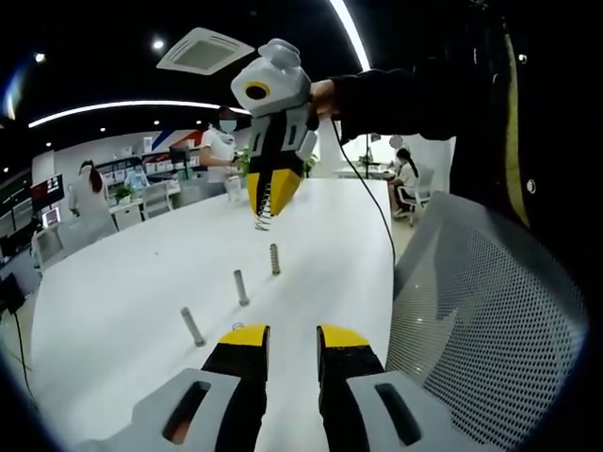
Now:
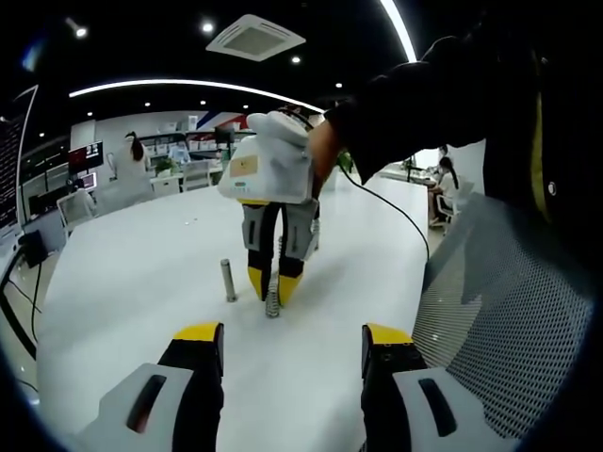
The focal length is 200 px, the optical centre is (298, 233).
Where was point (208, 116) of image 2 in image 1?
[162, 136]
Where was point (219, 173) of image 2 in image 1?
[178, 194]
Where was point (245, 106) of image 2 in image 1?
[198, 122]
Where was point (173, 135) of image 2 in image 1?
[130, 159]
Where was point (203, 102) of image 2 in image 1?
[156, 122]
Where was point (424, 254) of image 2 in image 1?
[392, 257]
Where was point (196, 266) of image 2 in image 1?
[161, 308]
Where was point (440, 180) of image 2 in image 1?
[399, 171]
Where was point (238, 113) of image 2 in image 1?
[192, 129]
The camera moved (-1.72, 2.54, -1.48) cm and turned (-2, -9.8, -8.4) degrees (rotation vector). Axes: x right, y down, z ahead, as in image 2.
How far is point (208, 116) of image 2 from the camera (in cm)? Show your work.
Same point in image 1: (162, 136)
Lens distortion: too large to triangulate
Estimated depth ≈ 476.5 cm
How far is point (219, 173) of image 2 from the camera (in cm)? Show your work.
Same point in image 1: (178, 194)
Lens distortion: too large to triangulate
Estimated depth ≈ 307.4 cm
